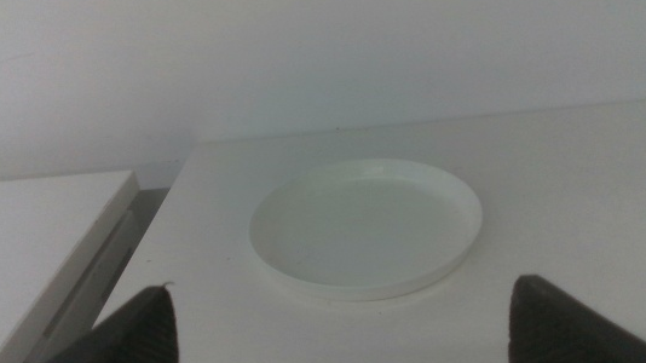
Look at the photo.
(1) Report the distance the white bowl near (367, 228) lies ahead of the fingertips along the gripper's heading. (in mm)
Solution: 304
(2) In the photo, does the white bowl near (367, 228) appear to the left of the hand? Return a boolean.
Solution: false
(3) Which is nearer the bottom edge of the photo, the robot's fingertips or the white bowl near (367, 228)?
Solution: the robot's fingertips
